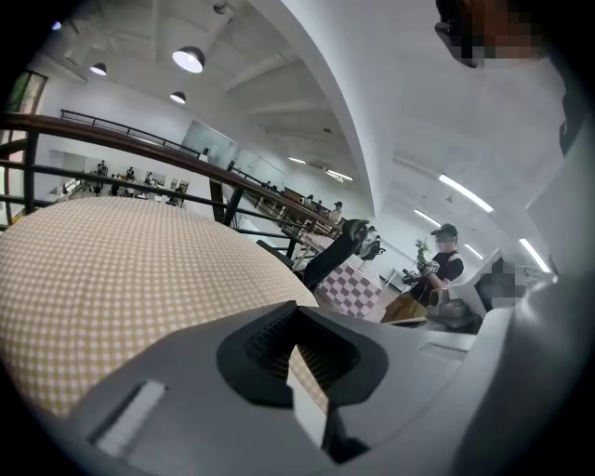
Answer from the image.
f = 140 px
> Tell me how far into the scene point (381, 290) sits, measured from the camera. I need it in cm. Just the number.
115.2
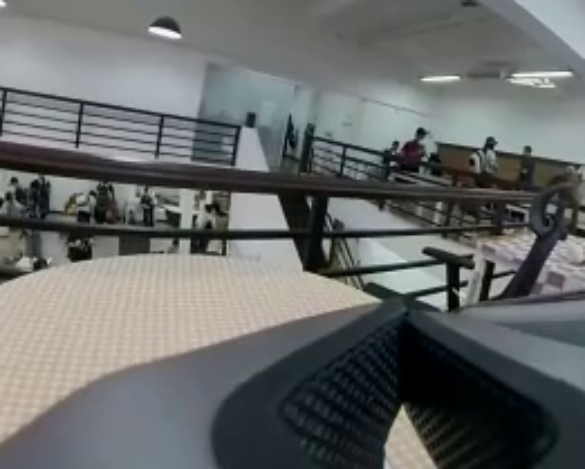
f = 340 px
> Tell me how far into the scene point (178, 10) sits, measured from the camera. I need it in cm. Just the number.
570.5
